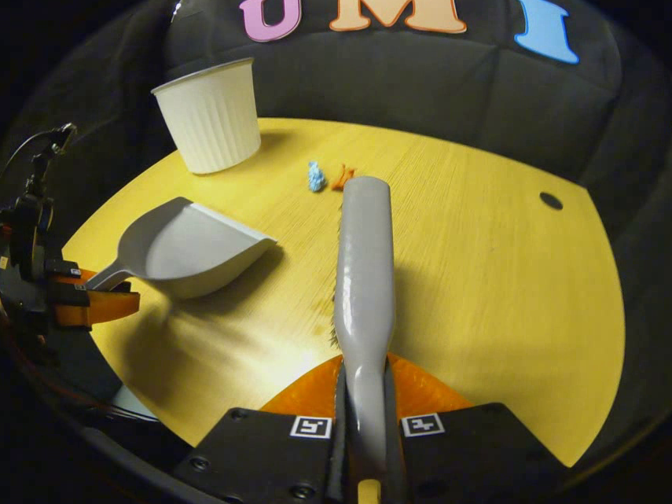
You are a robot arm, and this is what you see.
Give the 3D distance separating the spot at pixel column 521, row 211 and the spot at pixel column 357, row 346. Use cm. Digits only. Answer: 40.3
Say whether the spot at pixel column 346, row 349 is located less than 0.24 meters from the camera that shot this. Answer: yes
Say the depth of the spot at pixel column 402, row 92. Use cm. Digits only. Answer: 51.2
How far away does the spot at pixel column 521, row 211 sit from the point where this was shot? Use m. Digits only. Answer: 0.341
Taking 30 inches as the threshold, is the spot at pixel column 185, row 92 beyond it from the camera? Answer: no
